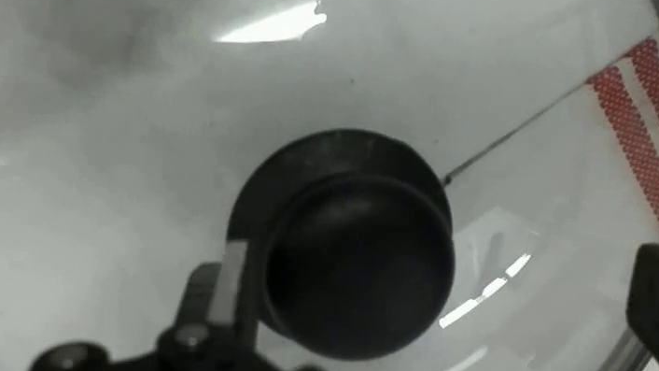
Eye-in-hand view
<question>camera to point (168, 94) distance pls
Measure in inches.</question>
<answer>Roughly 7.9 inches.</answer>
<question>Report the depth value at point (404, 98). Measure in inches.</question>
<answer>Looks like 8.4 inches.</answer>
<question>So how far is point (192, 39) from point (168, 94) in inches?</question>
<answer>My estimate is 0.7 inches.</answer>
